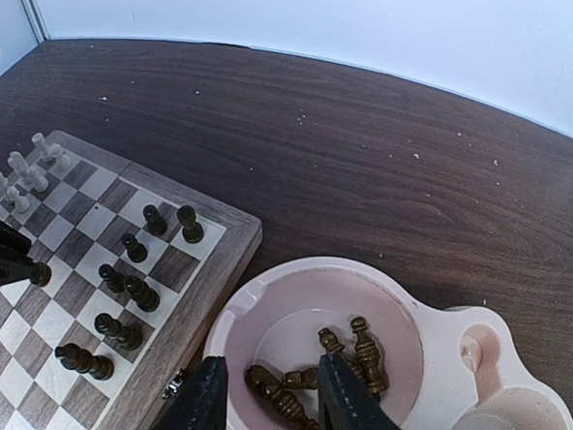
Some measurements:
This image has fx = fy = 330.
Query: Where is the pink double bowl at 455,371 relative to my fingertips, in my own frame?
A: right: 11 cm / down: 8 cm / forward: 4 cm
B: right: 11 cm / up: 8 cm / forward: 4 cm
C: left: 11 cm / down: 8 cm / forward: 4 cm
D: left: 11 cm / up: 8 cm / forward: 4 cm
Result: A
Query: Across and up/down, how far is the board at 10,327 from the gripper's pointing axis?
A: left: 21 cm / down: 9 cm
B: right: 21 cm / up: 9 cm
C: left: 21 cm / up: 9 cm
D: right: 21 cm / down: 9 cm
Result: A
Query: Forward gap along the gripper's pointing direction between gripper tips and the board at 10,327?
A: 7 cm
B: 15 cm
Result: A
